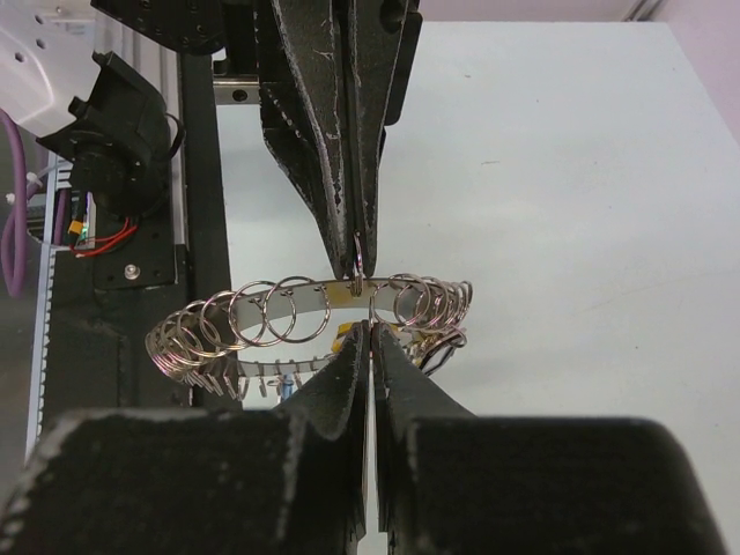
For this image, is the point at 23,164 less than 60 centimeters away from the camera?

Yes

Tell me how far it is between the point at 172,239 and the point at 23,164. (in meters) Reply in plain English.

Straight-line distance, the point at 172,239 to the point at 23,164: 0.135 meters.

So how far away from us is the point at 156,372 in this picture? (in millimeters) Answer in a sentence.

From the viewpoint of this photo, the point at 156,372 is 399 millimeters away.

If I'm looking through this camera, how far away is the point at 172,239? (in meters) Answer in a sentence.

Measured from the camera, the point at 172,239 is 0.444 meters away.

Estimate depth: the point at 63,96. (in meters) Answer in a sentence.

From where the picture was taken, the point at 63,96 is about 0.307 meters away.

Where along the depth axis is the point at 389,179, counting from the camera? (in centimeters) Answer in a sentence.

From the viewpoint of this photo, the point at 389,179 is 51.5 centimeters away.

